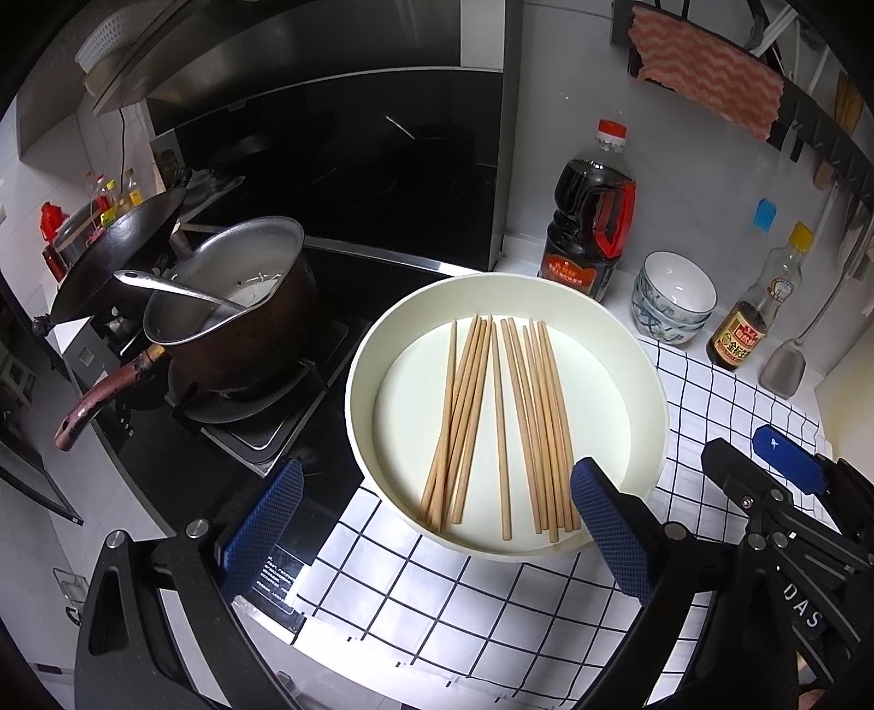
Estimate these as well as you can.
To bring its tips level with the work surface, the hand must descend 7 inches.
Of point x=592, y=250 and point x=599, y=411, point x=592, y=250 is higher.
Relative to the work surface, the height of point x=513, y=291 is 2 inches.
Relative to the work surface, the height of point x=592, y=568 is 0 inches.
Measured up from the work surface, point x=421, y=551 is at 0 inches.
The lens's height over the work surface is 12 inches.
